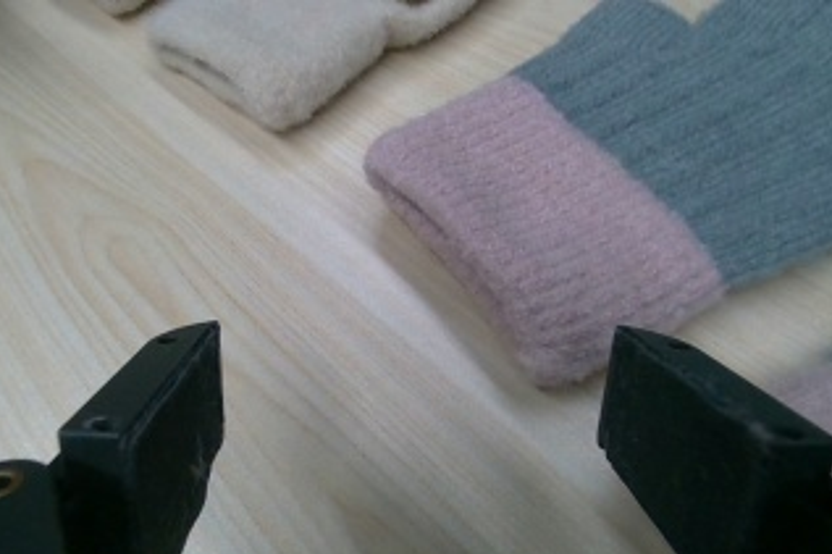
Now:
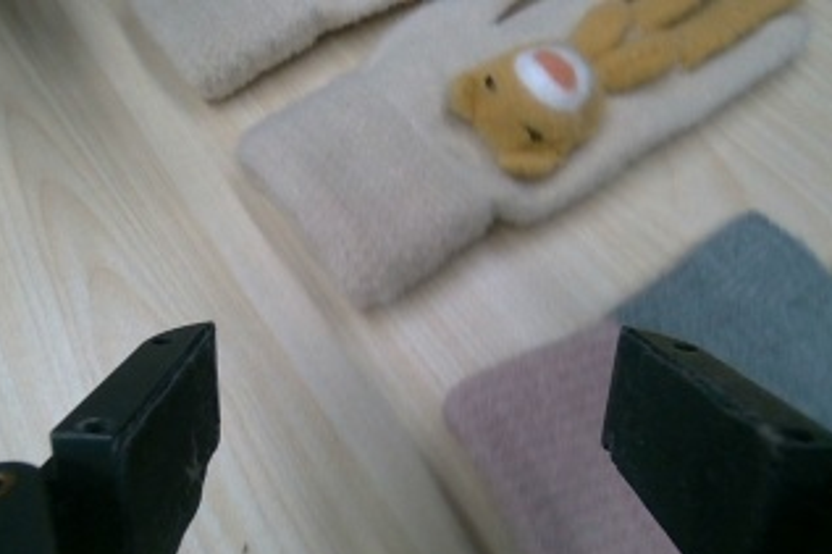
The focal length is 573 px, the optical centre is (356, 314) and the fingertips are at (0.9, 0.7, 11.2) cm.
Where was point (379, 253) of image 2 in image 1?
[286, 67]
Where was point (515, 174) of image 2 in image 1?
out of view
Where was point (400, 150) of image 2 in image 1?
out of view
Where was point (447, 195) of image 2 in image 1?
[342, 16]
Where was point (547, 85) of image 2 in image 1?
out of view
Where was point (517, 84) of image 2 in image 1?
out of view
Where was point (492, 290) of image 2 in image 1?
[402, 102]
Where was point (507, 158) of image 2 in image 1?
out of view
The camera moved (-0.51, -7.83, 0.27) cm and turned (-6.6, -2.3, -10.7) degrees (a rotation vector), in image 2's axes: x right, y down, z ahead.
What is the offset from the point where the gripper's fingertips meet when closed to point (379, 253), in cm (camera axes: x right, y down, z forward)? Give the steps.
Same point in image 1: (286, 67)
Lens distortion: small
With the camera's turn undone = (286, 67) rotated by (6.6, 2.3, 10.7) degrees = (362, -22)
Disparity in y = -22 - 253 = -275 px
Pixels from centre = -22 - 314 = -336 px
Depth = (focal length * move down - pixels from centre * move ahead) / disparity = (573 * (-7.83) - (-336) * 0.27) / (-275) = (-4486.59 - (-90.72)) / (-275) = -4395.87 / (-275) = 16.0 cm
Right of the camera = (x - centre x) * depth / focal length = (379 - 356) * 16.0 / 573 = 0.6 cm
Down from the camera = (y - centre y) * depth / focal length = (253 - 314) * 16.0 / 573 = -1.7 cm
Offset = (right, down, depth) - fingertips = (0.6, -1.7, 16.0) - (0.9, 0.7, 11.2) = (-0.3, -2.4, 4.8) cm
Between the fingers? no
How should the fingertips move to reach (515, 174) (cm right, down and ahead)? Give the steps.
Same point in image 1: out of view, so can't triangulate
Depth by eye ≈ 17.1 cm
Right of the camera = (x - centre x) * depth / focal length = (515 - 356) * 17.1 / 573 = 4.7 cm
Down from the camera = (y - centre y) * depth / focal length = (174 - 314) * 17.1 / 573 = -4.2 cm
Offset = (right, down, depth) - fingertips = (4.7, -4.2, 17.1) - (0.9, 0.7, 11.2) = (3.8, -4.9, 5.9) cm
Between the fingers? no
